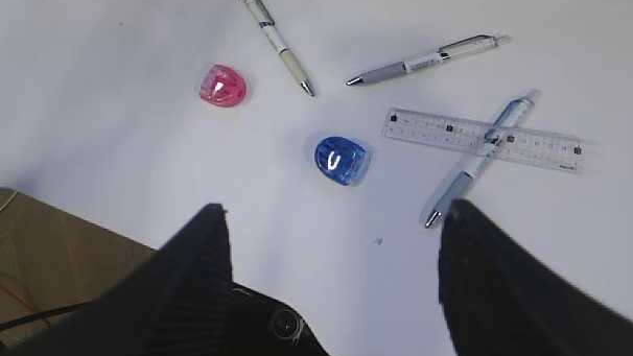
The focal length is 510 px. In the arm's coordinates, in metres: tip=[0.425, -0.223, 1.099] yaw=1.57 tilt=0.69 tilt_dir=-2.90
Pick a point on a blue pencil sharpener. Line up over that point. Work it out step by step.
Blue pencil sharpener: pixel (340, 157)
Going straight down, the gripper lands at: (399, 228)
Gap right in the picture ≈ -0.047 m
Gap up in the picture ≈ 0.059 m
Picture right, in the arm's axes = (cos(yaw), sin(yaw)) = (cos(1.57), sin(1.57)) = (0.001, 1.000)
Picture up, in the arm's axes = (-sin(yaw), cos(yaw)) = (-1.000, 0.001)
Move = gap right · picture right + gap up · picture up = -0.047 · (0.001, 1.000) + 0.059 · (-1.000, 0.001) = (-0.059, -0.047) m
Target = tip + move = (0.425, -0.223) + (-0.059, -0.047) = (0.366, -0.270) m
Distance to move = √((-0.059)² + (-0.047)²) = 0.075 m
Already lined up (within 0.02 m)? 0.075 ≥ 0.02, so no
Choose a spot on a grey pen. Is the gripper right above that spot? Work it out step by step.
Grey pen: pixel (478, 44)
Going straight down, the gripper lands at: (399, 228)
Gap right in the picture ≈ 0.077 m
Gap up in the picture ≈ 0.158 m
Picture right, in the arm's axes = (cos(yaw), sin(yaw)) = (cos(1.57), sin(1.57)) = (0.001, 1.000)
Picture up, in the arm's axes = (-sin(yaw), cos(yaw)) = (-1.000, 0.001)
Move = gap right · picture right + gap up · picture up = 0.077 · (0.001, 1.000) + 0.158 · (-1.000, 0.001) = (-0.158, 0.077) m
Target = tip + move = (0.425, -0.223) + (-0.158, 0.077) = (0.267, -0.146) m
Distance to move = √((-0.158)² + 0.077²) = 0.176 m
Lined up (within 0.02 m)? 0.176 ≥ 0.02, so no
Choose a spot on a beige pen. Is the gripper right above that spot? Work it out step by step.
Beige pen: pixel (258, 10)
Going straight down, the gripper lands at: (399, 228)
Gap right in the picture ≈ -0.131 m
Gap up in the picture ≈ 0.212 m
Picture right, in the arm's axes = (cos(yaw), sin(yaw)) = (cos(1.57), sin(1.57)) = (0.001, 1.000)
Picture up, in the arm's axes = (-sin(yaw), cos(yaw)) = (-1.000, 0.001)
Move = gap right · picture right + gap up · picture up = -0.131 · (0.001, 1.000) + 0.212 · (-1.000, 0.001) = (-0.212, -0.131) m
Target = tip + move = (0.425, -0.223) + (-0.212, -0.131) = (0.213, -0.354) m
Distance to move = √((-0.212)² + (-0.131)²) = 0.249 m
Lined up (within 0.02 m)? 0.249 ≥ 0.02, so no
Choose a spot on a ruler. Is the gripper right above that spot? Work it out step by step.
Ruler: pixel (537, 148)
Going straight down, the gripper lands at: (399, 228)
Gap right in the picture ≈ 0.113 m
Gap up in the picture ≈ 0.060 m
Picture right, in the arm's axes = (cos(yaw), sin(yaw)) = (cos(1.57), sin(1.57)) = (0.001, 1.000)
Picture up, in the arm's axes = (-sin(yaw), cos(yaw)) = (-1.000, 0.001)
Move = gap right · picture right + gap up · picture up = 0.113 · (0.001, 1.000) + 0.060 · (-1.000, 0.001) = (-0.060, 0.113) m
Target = tip + move = (0.425, -0.223) + (-0.060, 0.113) = (0.365, -0.110) m
Distance to move = √((-0.060)² + 0.113²) = 0.128 m
Lined up (within 0.02 m)? 0.128 ≥ 0.02, so no
